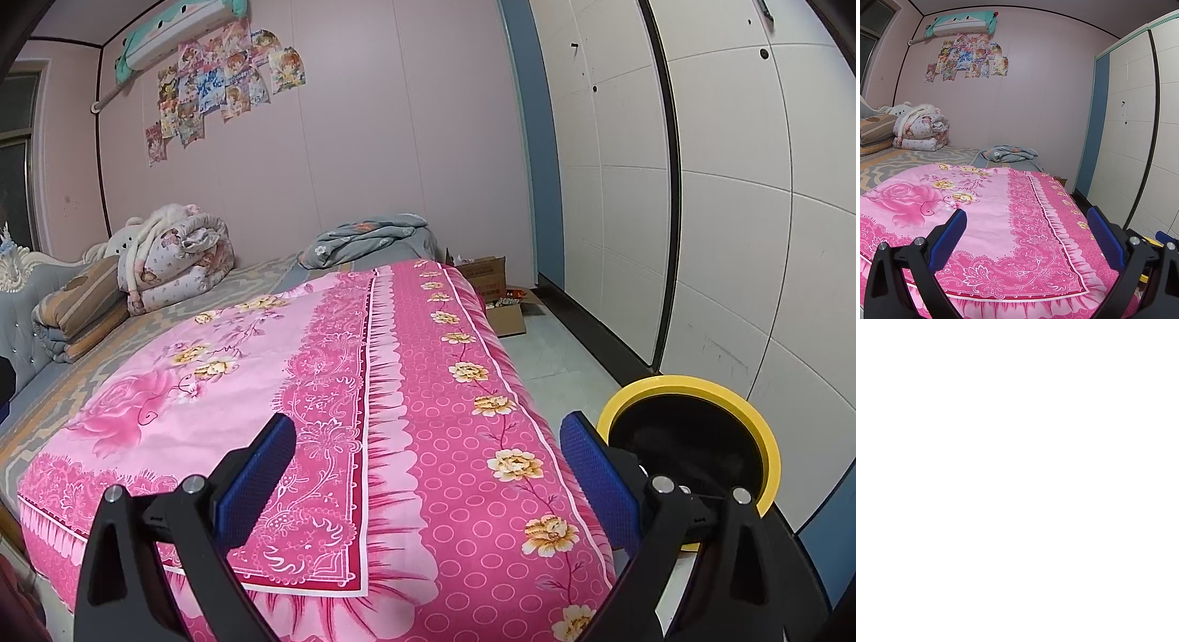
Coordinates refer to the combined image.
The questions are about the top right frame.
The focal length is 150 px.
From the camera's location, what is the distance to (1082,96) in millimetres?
1779

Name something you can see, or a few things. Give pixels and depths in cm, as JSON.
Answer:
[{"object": "pink floral cover", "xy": [989, 213], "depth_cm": 47.1}]

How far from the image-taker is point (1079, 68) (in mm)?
1688

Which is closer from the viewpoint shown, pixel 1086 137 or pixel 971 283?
pixel 971 283

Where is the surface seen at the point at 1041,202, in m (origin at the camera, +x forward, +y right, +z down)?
(0.612, 0.094, 0.181)

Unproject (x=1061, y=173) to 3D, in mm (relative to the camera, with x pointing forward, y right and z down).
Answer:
(1988, 568, 190)

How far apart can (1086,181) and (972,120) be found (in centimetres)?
162.8

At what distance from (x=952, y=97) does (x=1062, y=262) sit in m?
2.073

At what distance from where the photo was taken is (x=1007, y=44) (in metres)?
1.606

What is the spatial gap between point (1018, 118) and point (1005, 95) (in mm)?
348

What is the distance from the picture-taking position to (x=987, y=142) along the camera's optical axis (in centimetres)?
189.8

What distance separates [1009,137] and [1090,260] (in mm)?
1712

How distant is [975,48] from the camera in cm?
159.4

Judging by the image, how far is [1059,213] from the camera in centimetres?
53.0

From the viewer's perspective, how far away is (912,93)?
1.682 m

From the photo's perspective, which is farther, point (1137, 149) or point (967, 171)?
point (1137, 149)

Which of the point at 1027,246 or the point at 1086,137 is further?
the point at 1086,137

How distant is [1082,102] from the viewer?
179.9 centimetres
